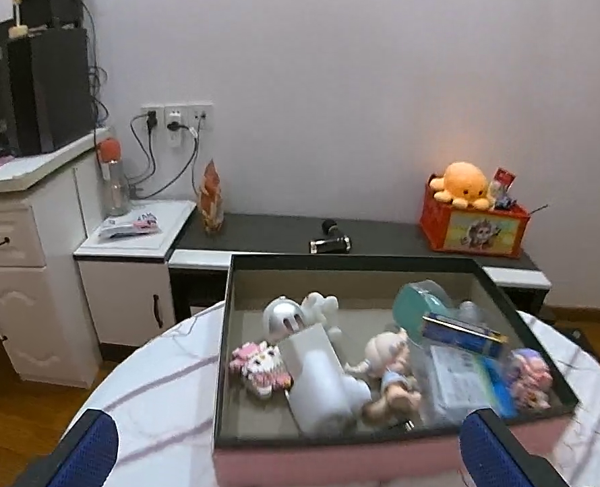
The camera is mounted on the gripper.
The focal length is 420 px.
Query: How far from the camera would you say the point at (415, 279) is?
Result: 0.46 meters
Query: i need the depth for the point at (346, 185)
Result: 1.44 meters
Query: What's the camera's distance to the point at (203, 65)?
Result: 1.25 meters
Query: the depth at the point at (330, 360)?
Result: 0.30 meters
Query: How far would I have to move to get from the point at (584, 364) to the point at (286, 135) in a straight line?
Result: 1.16 meters
